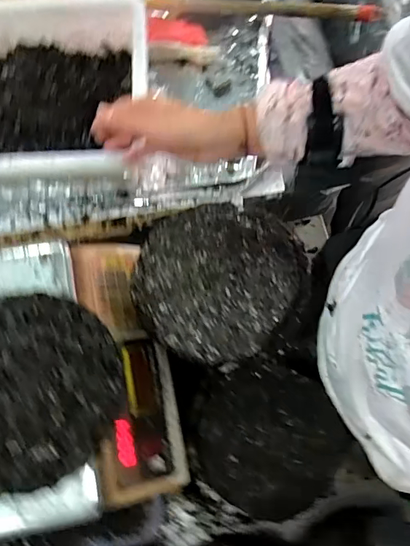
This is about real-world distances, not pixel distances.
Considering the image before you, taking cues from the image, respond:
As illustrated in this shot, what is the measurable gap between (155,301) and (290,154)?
0.247 m

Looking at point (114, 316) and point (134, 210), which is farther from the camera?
point (134, 210)

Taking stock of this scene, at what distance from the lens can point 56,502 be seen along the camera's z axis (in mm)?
495

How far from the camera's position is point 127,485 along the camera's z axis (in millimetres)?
542

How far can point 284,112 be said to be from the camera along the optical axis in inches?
17.81

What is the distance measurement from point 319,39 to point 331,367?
1.957ft

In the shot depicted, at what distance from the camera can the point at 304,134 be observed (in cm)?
45.7

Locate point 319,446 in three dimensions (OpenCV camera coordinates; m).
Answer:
(0.165, 0.251, 0.642)

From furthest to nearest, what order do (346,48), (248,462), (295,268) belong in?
(346,48) → (248,462) → (295,268)

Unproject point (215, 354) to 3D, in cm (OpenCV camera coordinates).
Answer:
(1.3, 10.1, 55.6)

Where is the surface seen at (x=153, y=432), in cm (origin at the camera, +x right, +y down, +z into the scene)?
(-6.7, 20.8, 58.4)

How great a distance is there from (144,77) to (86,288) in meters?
0.392

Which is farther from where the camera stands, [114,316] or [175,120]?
[114,316]

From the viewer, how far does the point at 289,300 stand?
56.5cm

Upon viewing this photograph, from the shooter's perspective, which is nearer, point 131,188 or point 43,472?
point 43,472

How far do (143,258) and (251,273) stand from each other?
5.62 inches

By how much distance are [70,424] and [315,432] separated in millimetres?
358

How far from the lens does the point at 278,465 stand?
643 mm

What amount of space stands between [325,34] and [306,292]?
1.650 feet

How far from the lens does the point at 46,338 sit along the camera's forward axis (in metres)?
0.485

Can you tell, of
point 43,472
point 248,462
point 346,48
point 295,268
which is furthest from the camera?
point 346,48

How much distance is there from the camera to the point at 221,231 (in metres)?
0.600

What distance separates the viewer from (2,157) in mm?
582
